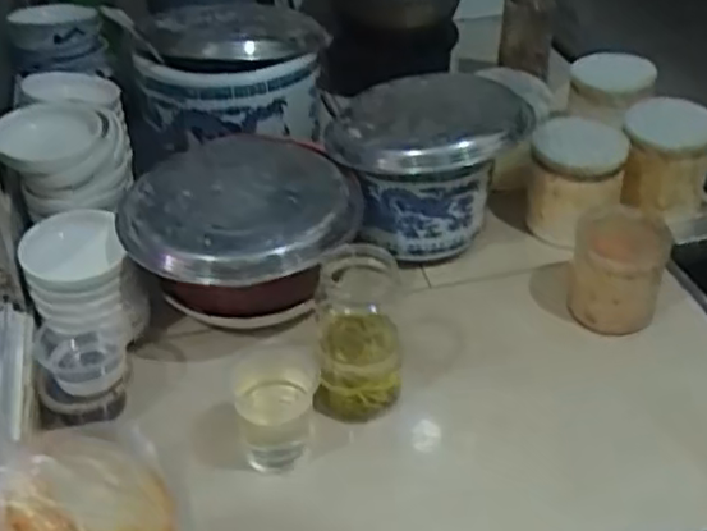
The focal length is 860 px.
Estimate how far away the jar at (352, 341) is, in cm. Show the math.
Endpoints: (357, 244), (359, 420)
Real size ~ 14.1 cm
Apparent size = sqrt((359 - 357)**2 + (420 - 244)**2) = 176 px
Distance = focal length * real size / apparent size = 860 * 14.1 / 176 = 68.9 cm
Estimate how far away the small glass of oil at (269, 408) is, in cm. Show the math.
Endpoints: (274, 346), (274, 472)
Real size ~ 9.7 cm
Apparent size = 472 - 346 = 126 px
Distance = focal length * real size / apparent size = 860 * 9.7 / 126 = 66.2 cm
